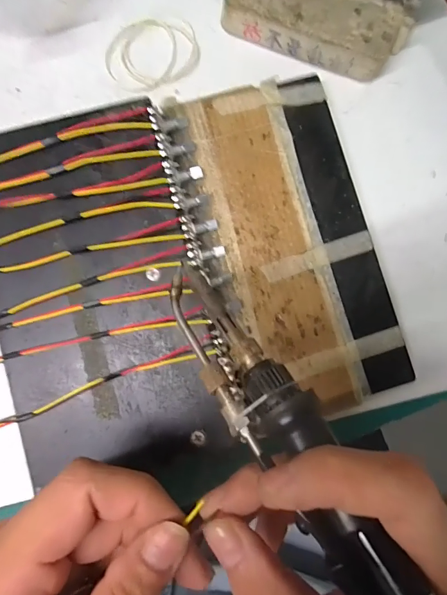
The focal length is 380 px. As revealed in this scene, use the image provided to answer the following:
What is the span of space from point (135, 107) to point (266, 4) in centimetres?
10.5

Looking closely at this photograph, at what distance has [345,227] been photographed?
0.778ft

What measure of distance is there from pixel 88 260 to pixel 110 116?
8.7 cm

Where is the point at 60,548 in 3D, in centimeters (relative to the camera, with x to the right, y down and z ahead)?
(-5.3, 8.1, 12.1)

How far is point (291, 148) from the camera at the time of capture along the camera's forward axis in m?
0.24

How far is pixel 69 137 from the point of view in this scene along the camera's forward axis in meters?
0.21

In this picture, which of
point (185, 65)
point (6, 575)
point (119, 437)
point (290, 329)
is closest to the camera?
point (6, 575)

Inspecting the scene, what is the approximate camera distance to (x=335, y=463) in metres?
0.11

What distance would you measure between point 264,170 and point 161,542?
20.3cm

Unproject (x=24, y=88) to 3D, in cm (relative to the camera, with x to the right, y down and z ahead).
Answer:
(-13.1, -13.7, 24.8)

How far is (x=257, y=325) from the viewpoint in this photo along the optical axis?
22.7cm

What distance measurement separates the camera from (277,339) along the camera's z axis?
227mm

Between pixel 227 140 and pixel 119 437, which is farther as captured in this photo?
pixel 227 140

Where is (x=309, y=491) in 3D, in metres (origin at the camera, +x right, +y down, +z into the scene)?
(0.026, 0.058, 0.112)

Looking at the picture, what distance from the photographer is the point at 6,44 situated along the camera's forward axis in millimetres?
250

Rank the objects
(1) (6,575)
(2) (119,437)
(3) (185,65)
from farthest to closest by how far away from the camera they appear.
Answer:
1. (3) (185,65)
2. (2) (119,437)
3. (1) (6,575)

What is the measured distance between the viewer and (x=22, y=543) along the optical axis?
0.12 m

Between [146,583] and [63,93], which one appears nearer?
[146,583]

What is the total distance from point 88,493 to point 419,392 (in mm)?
198

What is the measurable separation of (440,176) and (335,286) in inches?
4.35

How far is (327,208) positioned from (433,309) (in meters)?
0.10

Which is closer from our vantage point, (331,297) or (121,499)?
(121,499)

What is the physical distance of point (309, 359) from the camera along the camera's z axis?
227mm
